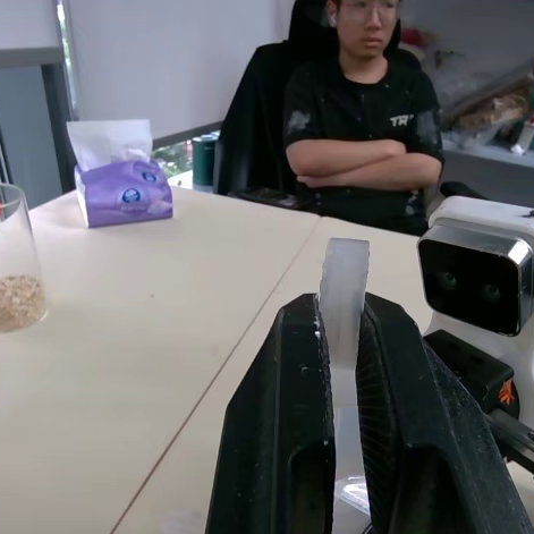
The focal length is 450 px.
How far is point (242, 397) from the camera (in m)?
0.070
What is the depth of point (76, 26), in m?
0.814
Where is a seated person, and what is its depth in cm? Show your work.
Position in the image: (365, 109)
Edge pixels: (284, 117), (438, 117)
Span in the image = 438 - 284 = 154 px
Actual span: about 38.7 cm
Depth = focal length * actual span / span in the image = 450 * 38.7 / 154 = 113.1 cm
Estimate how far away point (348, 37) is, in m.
0.996
